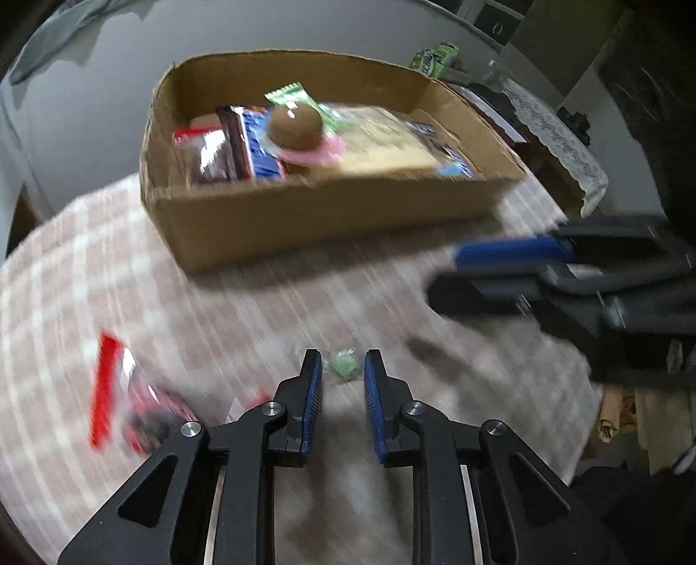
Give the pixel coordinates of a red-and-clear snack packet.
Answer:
[126,391]

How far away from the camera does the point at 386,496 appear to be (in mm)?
105

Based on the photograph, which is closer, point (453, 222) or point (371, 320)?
point (371, 320)

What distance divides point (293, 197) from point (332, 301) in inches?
2.45

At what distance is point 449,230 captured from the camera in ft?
0.637

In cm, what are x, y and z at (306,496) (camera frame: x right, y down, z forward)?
(-1.7, 9.8, 9.8)

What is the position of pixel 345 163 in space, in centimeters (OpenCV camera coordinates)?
(0.1, -6.5, 12.9)

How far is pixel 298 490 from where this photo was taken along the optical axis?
98 millimetres

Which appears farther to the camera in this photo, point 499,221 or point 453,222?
point 499,221

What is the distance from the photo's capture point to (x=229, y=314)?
0.125 meters

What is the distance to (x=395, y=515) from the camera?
0.100 metres

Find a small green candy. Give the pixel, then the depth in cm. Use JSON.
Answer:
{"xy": [345, 366], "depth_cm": 13.1}

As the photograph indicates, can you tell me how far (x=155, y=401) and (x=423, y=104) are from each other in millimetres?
322

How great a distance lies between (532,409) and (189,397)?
0.720 ft

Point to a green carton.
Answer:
[435, 59]

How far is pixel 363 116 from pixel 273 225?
4.45 inches

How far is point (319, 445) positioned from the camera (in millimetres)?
111

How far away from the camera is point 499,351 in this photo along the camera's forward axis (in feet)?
0.527

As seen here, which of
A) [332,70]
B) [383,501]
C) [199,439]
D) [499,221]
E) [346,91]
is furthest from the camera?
[499,221]

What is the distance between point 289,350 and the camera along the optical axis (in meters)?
0.127

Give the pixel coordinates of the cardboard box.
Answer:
[330,217]
